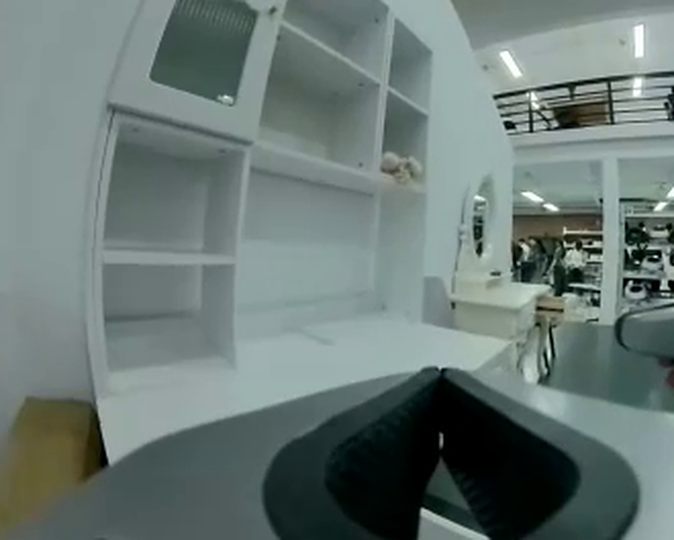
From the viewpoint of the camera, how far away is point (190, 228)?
739 millimetres

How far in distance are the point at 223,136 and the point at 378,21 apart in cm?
68.5

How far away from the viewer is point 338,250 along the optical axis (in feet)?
3.481

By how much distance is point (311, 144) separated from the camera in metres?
0.908

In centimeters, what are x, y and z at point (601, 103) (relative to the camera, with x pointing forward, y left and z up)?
(245.2, -310.3, 198.9)

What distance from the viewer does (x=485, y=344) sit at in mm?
830

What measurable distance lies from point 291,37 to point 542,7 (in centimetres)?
430.6

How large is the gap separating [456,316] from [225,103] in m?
1.358

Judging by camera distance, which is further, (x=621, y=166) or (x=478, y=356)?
(x=621, y=166)

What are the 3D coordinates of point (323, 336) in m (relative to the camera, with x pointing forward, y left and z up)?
(0.924, 0.041, -0.192)

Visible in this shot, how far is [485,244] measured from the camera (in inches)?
67.53

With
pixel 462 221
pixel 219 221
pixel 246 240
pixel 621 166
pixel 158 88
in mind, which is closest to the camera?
pixel 158 88

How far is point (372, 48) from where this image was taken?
2.701 ft

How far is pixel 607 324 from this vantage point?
2713 mm

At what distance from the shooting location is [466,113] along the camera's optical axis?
4.858ft

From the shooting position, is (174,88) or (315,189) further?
(315,189)

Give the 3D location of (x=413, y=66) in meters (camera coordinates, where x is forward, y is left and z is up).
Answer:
(0.972, -0.249, 0.757)

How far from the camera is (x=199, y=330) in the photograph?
77.9cm

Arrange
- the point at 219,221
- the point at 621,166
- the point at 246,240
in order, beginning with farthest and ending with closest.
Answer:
1. the point at 621,166
2. the point at 246,240
3. the point at 219,221

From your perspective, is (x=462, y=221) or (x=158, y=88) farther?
(x=462, y=221)

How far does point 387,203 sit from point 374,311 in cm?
41.7

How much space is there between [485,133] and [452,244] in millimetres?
825

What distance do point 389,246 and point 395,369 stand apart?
54.9cm
